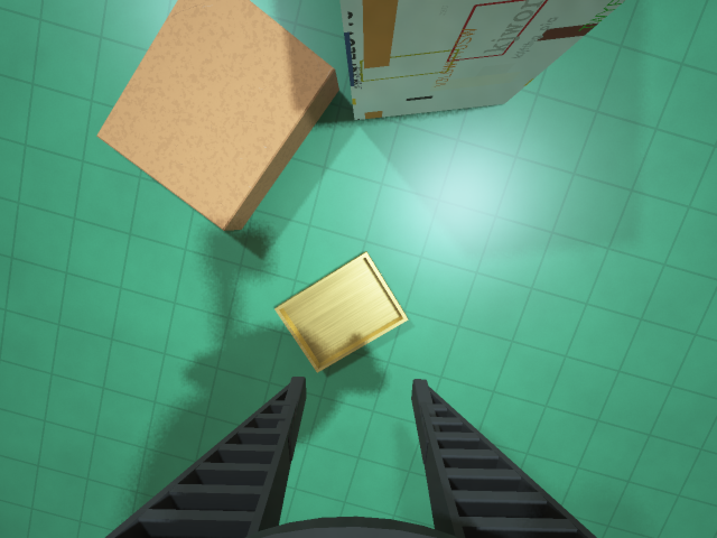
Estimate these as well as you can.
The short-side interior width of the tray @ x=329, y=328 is 0.047m.
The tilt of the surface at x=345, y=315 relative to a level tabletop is 0 deg.
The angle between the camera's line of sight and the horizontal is 82 deg.
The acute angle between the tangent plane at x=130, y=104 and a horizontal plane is 0 deg.
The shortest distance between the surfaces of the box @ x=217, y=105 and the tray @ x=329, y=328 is 0.055m.
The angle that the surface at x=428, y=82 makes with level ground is 90 deg.
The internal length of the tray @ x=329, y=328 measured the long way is 0.065m.
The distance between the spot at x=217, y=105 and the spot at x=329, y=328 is 0.146m.
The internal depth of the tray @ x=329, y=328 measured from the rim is 0.008m.
